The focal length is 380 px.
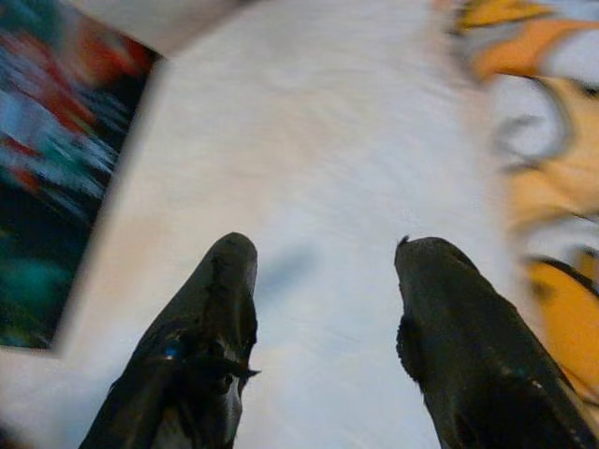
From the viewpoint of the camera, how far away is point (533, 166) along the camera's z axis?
278 mm

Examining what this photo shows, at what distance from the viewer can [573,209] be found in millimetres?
242

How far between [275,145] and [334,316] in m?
0.285

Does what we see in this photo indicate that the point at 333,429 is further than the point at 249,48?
No

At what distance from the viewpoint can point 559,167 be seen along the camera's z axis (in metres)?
0.264

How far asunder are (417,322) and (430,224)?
0.247 meters

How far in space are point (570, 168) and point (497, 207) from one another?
0.183ft

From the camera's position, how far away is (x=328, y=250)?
13.09 inches

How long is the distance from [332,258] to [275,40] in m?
0.700

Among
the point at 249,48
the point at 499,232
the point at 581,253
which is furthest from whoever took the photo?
the point at 249,48

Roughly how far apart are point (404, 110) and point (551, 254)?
0.275 m

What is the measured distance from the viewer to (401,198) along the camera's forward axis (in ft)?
1.139

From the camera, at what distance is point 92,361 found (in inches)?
13.23

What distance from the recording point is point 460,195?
326mm

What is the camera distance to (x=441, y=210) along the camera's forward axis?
0.321 metres

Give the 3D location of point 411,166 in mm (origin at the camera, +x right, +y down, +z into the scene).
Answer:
(110, -54, 376)

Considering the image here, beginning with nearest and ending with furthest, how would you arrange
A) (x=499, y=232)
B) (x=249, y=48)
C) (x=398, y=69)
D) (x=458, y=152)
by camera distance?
(x=499, y=232), (x=458, y=152), (x=398, y=69), (x=249, y=48)

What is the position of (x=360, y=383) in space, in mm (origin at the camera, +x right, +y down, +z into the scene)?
(38, 103, 239)

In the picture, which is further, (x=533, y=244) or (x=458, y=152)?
(x=458, y=152)

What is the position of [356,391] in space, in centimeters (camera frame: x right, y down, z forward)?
(3.5, 10.7, 23.7)

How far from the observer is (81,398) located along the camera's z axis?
0.317 meters

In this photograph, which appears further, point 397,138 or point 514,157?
point 397,138

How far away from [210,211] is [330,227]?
159 mm
